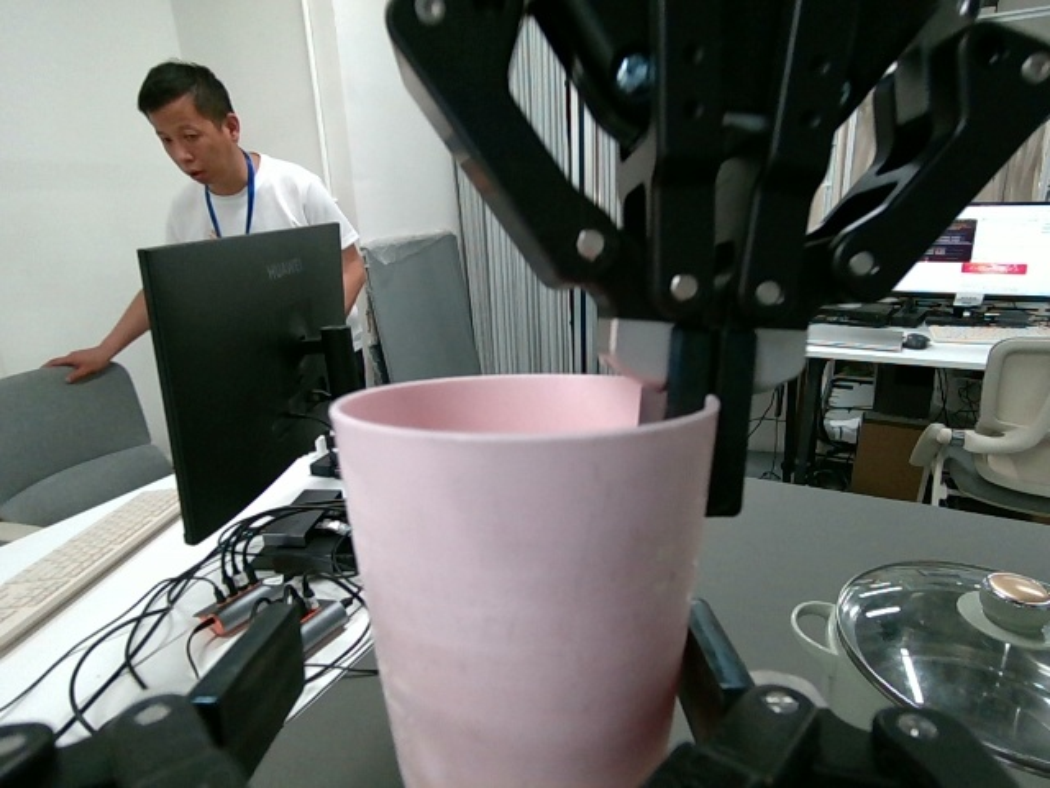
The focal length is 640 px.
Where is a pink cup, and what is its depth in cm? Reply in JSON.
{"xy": [527, 521], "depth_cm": 9.6}
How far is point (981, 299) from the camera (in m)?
2.136
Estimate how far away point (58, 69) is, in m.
1.922
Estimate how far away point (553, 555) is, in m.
0.098
